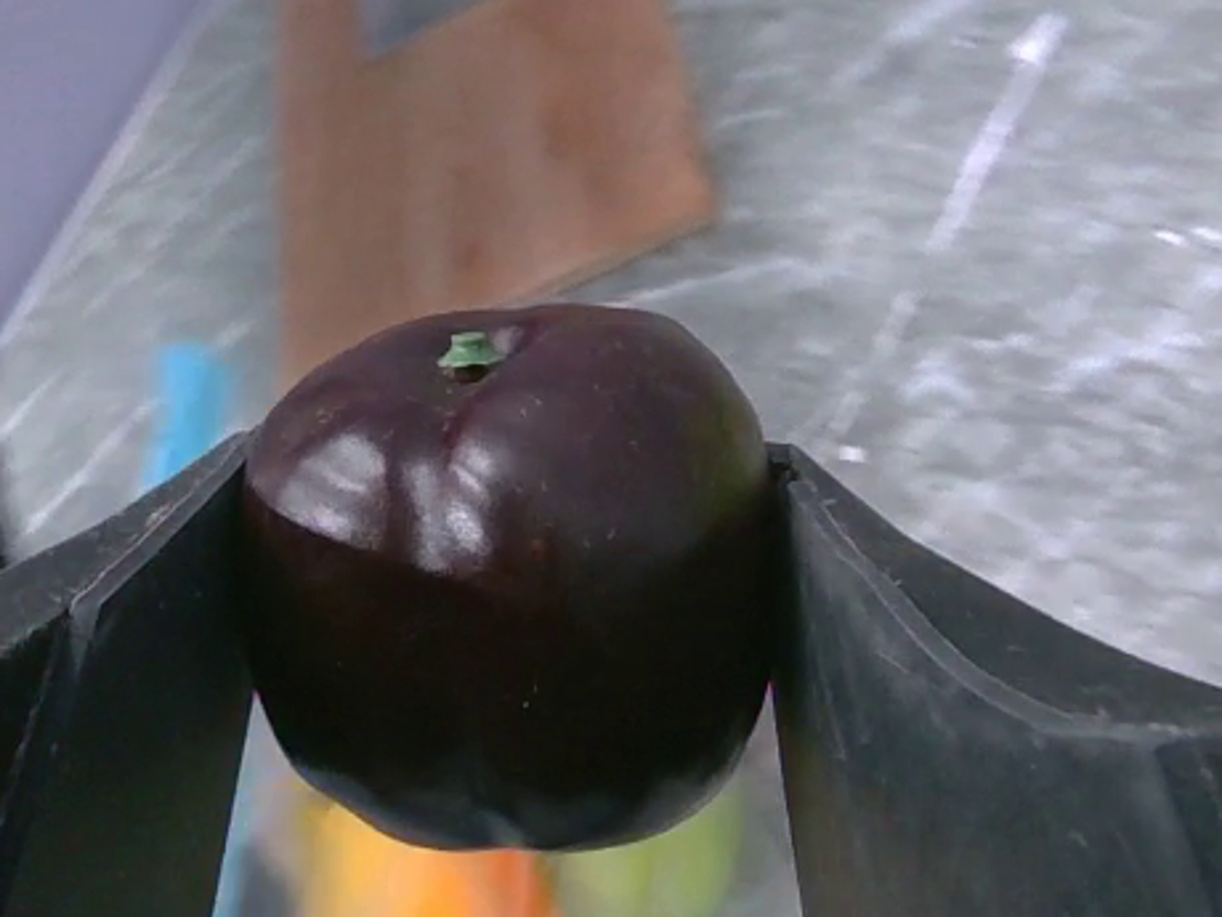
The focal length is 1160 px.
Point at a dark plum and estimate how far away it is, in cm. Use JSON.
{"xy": [506, 575], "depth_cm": 10.7}
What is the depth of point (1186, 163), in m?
0.37
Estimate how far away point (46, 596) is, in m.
0.09
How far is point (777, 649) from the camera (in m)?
0.13
